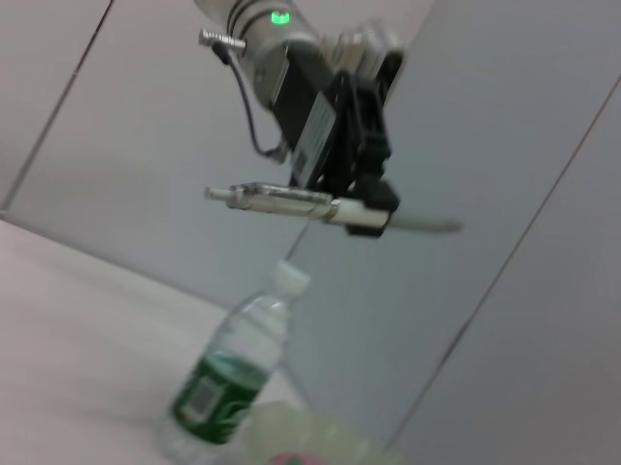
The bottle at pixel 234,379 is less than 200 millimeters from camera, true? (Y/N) N
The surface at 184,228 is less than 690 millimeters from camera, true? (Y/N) N
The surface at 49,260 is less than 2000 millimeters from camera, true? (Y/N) Y
